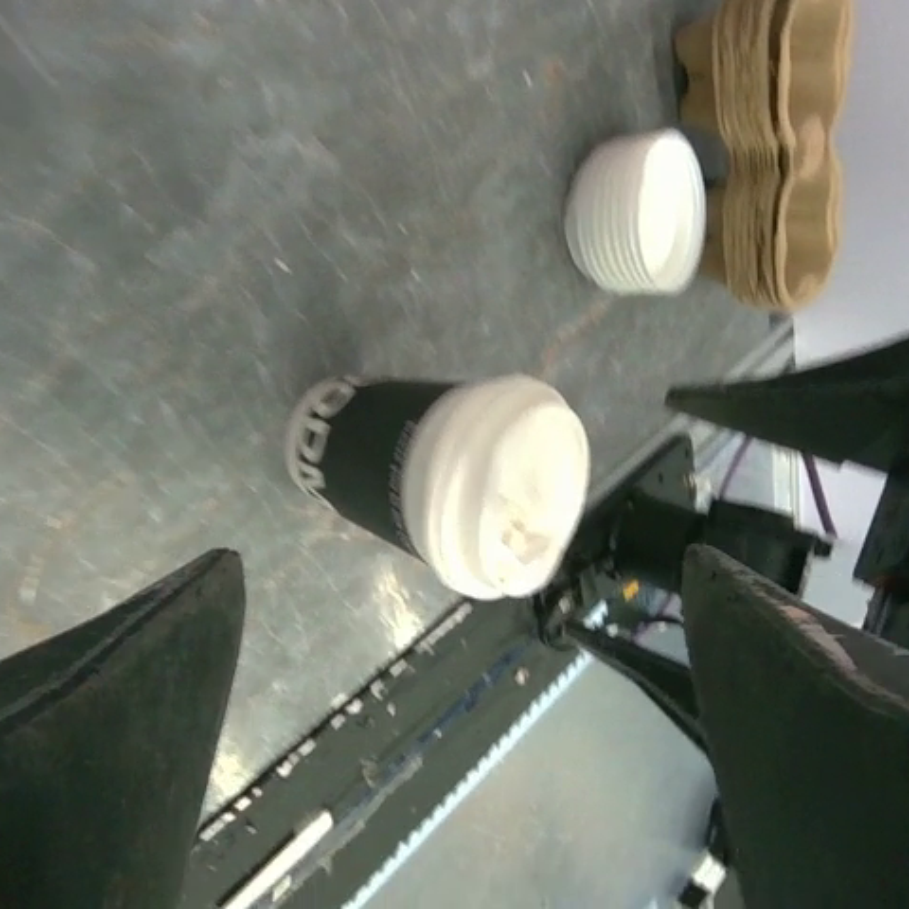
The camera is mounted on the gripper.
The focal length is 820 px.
Query: Give me the fingertip distance to the cup at [447, 463]. In mm, please.
Result: The cup at [447, 463] is 148mm away.
